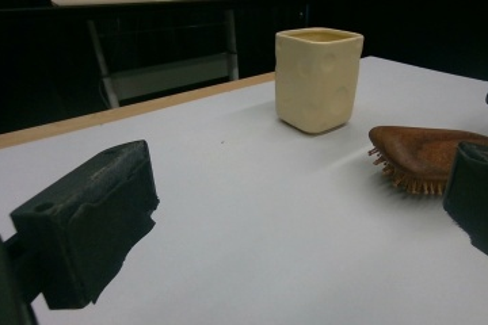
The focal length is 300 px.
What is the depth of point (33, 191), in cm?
26.5
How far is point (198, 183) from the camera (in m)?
0.280
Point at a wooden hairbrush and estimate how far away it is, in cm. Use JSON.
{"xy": [415, 150], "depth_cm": 25.7}
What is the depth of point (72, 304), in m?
0.062
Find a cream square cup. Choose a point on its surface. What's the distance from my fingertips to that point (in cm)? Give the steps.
Where the fingertips would meet: at (292, 149), depth ~ 10.8 cm
Cream square cup: at (317, 52), depth ~ 30.4 cm
Ahead = object depth - fingertip depth = 30.4 - 10.8 = 19.6 cm
Right of the fingertips ~ 3.5 cm
Down from the fingertips ~ -11.0 cm
Total distance = sqrt(ahead**2 + right**2 + down**2) = sqrt(19.6**2 + 3.5**2 + (-11.0)**2) = 22.7 cm
